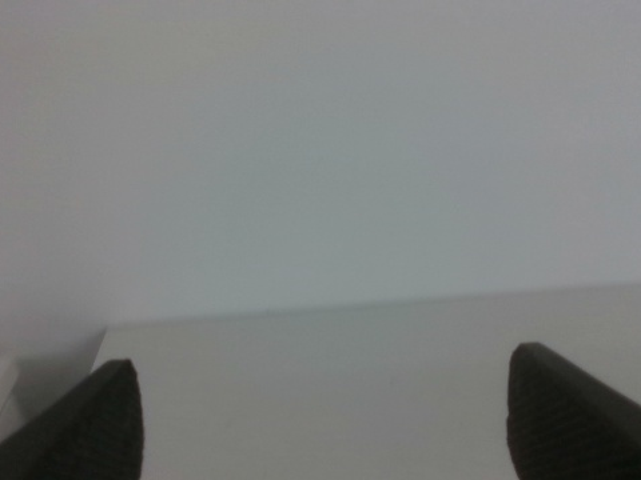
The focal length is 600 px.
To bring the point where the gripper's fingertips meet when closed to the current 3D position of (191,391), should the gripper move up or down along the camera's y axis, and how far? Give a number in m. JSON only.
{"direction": "down", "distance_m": 0.112}

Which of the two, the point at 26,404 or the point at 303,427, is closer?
the point at 303,427

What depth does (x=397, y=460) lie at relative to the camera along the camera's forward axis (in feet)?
1.595

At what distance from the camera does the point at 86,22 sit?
1.710 ft

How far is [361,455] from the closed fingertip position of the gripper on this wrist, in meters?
0.401

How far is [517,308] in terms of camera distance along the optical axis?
67.2 centimetres

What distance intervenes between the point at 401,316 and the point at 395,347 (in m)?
0.054

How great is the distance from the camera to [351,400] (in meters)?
0.547

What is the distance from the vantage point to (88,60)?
53.4cm

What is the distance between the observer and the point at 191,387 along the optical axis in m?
0.575

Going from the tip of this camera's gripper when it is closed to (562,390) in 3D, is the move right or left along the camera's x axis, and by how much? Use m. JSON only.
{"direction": "right", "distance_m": 0.037}

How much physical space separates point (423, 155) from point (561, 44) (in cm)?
15.8

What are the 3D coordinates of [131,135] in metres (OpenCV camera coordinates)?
(-0.177, -0.098, 0.564)

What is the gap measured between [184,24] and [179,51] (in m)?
0.023

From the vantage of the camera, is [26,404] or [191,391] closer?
[191,391]

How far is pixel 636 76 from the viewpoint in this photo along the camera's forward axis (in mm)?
585

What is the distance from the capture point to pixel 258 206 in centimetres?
60.6

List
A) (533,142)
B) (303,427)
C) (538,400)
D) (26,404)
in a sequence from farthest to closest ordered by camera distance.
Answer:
1. (26,404)
2. (533,142)
3. (303,427)
4. (538,400)

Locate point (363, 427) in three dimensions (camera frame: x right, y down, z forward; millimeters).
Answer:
(37, 161, 519)

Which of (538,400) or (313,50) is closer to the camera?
(538,400)

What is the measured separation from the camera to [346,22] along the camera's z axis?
0.540 meters

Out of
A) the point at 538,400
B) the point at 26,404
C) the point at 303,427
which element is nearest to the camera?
the point at 538,400

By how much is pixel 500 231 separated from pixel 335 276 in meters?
0.181

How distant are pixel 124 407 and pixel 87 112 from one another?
0.502 metres

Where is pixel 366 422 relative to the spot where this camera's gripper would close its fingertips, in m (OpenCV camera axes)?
(0.038, 0.126, 0.404)

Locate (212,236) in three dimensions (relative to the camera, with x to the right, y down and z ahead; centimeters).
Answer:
(-11.0, -0.3, 61.6)

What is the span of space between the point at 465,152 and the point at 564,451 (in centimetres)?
52.9
